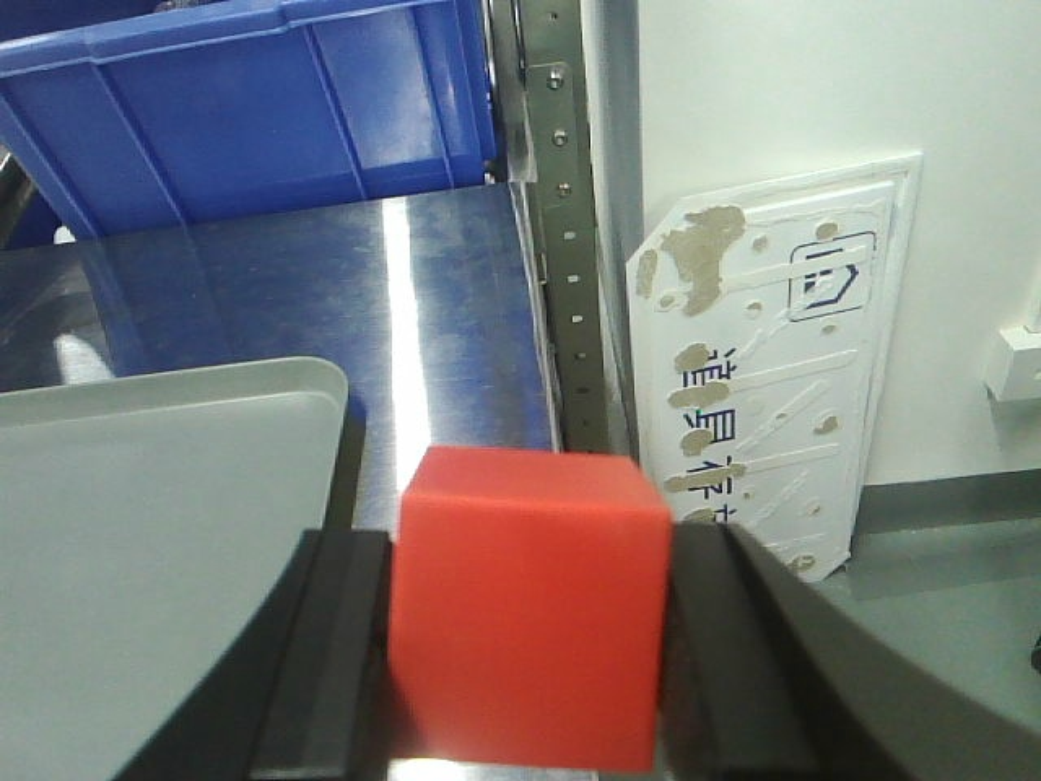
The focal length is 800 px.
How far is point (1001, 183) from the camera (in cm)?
86.8
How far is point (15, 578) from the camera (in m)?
0.349
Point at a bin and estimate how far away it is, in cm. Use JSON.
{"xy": [225, 109], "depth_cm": 54.8}
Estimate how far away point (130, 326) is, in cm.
49.2
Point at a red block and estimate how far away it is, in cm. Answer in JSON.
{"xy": [532, 552], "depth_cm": 9.2}
